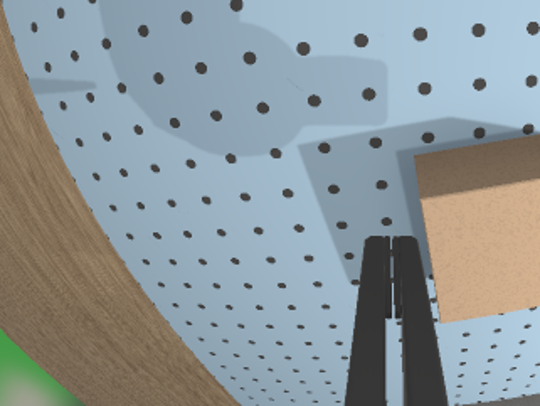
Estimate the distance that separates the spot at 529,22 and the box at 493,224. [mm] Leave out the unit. 112
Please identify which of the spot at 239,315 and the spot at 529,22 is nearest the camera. spot at 529,22
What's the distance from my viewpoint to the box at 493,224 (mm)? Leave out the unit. 183
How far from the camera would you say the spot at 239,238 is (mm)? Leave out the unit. 297
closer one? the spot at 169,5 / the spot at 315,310 spot at 169,5
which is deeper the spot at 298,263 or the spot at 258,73 spot at 298,263
